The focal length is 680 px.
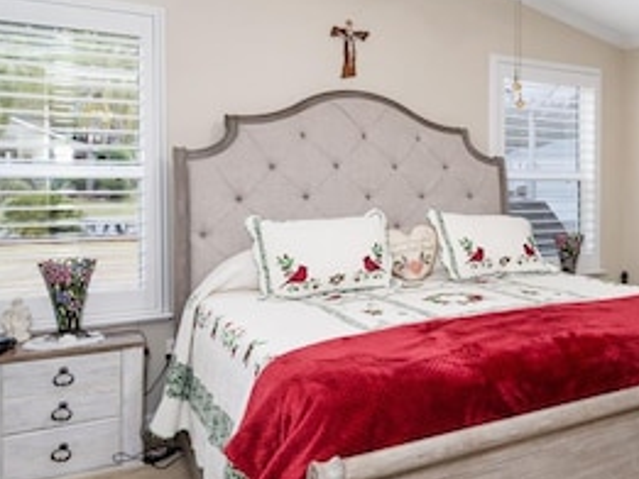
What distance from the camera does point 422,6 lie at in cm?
406

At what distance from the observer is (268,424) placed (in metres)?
1.83

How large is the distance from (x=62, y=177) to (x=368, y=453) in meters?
2.45

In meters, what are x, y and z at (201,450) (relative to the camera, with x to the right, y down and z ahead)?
(-0.39, 0.77, 2.78)

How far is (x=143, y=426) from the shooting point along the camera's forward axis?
3.53 metres

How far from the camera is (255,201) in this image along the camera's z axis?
12.2ft

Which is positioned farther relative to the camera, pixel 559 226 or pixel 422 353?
pixel 559 226

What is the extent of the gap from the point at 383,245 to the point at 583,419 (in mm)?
1702

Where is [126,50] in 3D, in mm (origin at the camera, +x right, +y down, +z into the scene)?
(-884, -931, 3622)

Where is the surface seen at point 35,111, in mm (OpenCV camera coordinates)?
(-1226, -601, 3532)

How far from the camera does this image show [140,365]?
11.1ft

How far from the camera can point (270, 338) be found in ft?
7.82

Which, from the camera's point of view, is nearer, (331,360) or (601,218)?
(331,360)

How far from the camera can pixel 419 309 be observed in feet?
8.89

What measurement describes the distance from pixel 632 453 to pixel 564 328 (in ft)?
1.35

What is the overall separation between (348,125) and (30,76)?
1474 millimetres

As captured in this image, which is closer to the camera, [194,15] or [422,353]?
[422,353]

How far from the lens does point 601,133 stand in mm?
4609

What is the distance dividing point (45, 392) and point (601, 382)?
2.35 meters

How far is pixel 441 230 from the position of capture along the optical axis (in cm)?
359

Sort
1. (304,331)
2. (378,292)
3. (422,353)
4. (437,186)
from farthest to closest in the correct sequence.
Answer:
(437,186) → (378,292) → (304,331) → (422,353)

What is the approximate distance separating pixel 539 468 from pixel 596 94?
11.6 ft

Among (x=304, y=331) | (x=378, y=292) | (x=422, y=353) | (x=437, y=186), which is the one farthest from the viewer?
(x=437, y=186)
